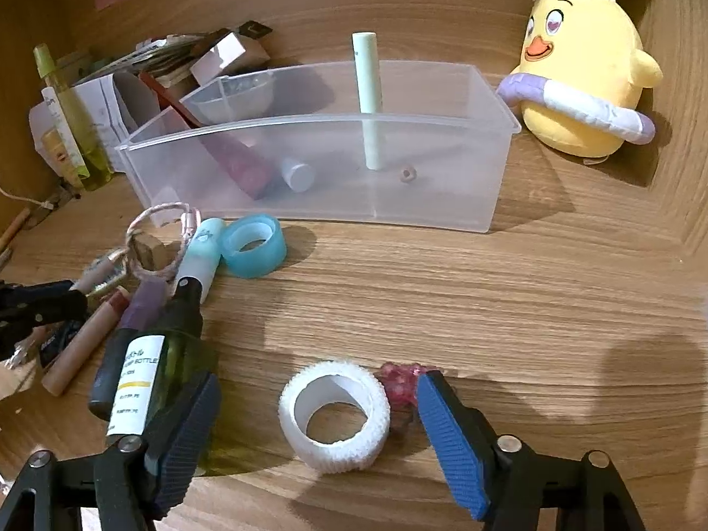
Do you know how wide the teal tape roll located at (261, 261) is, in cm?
3.7 cm

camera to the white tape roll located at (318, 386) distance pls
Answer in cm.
12.1 cm

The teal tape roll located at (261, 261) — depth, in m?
0.188 m

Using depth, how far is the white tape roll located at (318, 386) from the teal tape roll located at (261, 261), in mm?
91 mm

